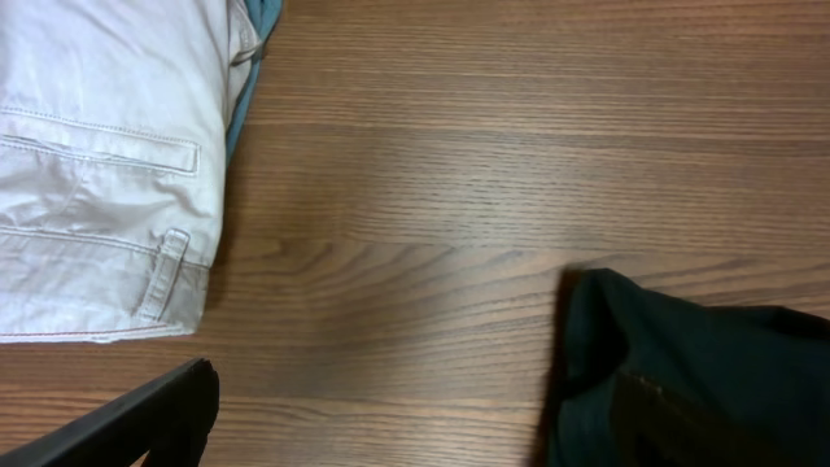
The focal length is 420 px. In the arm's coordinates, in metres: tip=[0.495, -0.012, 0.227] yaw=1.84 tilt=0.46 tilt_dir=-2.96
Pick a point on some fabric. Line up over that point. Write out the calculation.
Fabric: pixel (739, 358)
Where the gripper would land: (402, 278)
Offset right in the image ≈ 0.266 m
Offset up in the image ≈ -0.062 m
Image right, in the arm's axes = (cos(yaw), sin(yaw)) = (cos(1.84), sin(1.84)) = (-0.266, 0.964)
Image up, in the arm's axes = (-sin(yaw), cos(yaw)) = (-0.964, -0.266)
Move = offset right × image right + offset up × image up = 0.266 × (-0.266, 0.964) + (-0.062) × (-0.964, -0.266) = (-0.011, 0.273) m
New position = tip + move = (0.495, -0.012) + (-0.011, 0.273) = (0.484, 0.261) m
Distance to move = √((-0.011)² + 0.273²) = 0.273 m
Lined up before moving (within 0.02 m)? 0.273 ≥ 0.02, so no
